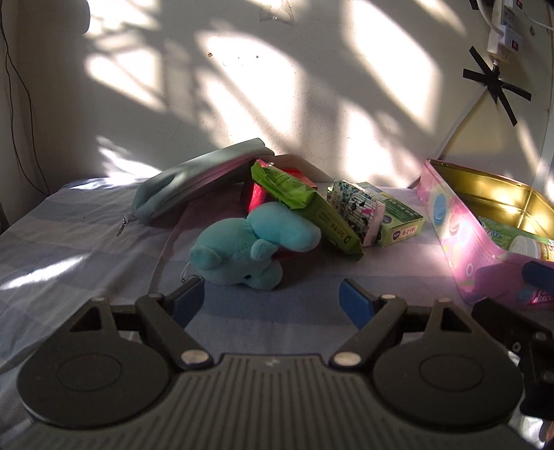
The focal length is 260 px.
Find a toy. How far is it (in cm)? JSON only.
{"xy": [233, 250], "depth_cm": 20.0}
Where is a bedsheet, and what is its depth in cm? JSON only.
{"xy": [64, 255], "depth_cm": 25.7}
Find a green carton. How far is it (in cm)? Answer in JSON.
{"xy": [401, 224], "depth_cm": 28.2}
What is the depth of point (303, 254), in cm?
27.8
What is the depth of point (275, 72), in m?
0.365
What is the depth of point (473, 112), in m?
0.353
